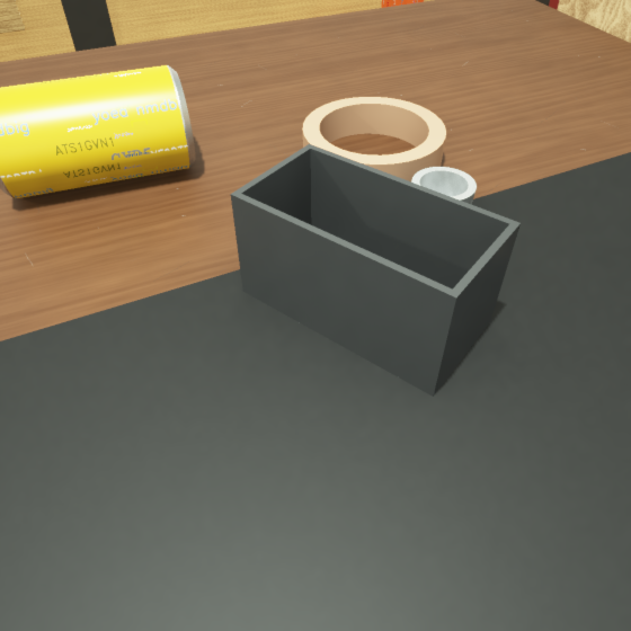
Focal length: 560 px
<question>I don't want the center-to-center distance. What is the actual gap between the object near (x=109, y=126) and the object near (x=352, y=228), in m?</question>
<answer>0.100 meters</answer>
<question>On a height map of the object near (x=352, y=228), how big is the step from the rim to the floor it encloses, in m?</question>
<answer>0.058 meters</answer>
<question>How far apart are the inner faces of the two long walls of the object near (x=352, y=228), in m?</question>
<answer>0.053 meters</answer>
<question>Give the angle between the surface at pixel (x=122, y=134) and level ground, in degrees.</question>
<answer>72 degrees</answer>
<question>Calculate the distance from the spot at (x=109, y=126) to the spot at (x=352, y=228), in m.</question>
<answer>0.163 meters</answer>
